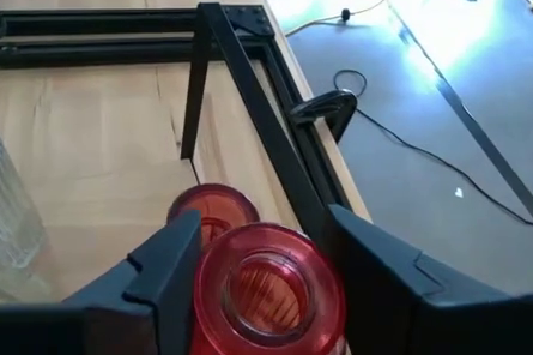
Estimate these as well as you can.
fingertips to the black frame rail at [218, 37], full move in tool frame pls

Approximately 0.6 inches left, 1.7 inches up and 3.8 inches forward.

